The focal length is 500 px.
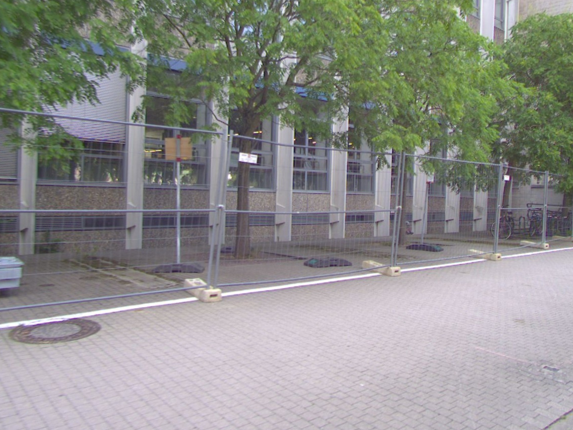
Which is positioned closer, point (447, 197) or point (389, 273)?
point (389, 273)

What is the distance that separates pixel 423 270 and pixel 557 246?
682 centimetres

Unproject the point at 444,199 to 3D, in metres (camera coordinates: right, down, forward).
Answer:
(7.75, -0.73, 24.34)

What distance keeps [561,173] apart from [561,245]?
7.17ft

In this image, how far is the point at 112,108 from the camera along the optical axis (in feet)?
45.3

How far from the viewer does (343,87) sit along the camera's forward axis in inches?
335

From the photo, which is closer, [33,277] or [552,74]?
[33,277]

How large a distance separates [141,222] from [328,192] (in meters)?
7.84

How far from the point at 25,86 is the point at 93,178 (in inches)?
356

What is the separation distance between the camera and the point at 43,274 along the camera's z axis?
7.33 meters

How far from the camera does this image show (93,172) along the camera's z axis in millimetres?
13693

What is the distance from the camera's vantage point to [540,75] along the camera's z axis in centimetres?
1618

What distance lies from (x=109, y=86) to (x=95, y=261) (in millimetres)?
6463

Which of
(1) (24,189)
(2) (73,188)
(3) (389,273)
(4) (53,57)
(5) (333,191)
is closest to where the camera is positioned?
(4) (53,57)

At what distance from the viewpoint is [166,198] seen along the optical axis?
49.0 feet

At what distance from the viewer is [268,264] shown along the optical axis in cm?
871

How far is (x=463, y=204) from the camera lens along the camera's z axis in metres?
25.5

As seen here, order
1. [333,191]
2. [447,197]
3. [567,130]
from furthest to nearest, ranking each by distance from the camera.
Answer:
[447,197] → [333,191] → [567,130]

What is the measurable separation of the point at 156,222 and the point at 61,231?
8.67 feet

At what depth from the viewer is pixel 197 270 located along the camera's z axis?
25.9ft

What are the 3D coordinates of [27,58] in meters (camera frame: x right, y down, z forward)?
(-3.12, -1.83, 6.03)

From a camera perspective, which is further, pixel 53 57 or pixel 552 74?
pixel 552 74

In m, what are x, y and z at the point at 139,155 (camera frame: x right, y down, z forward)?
(-4.04, -1.60, 13.77)
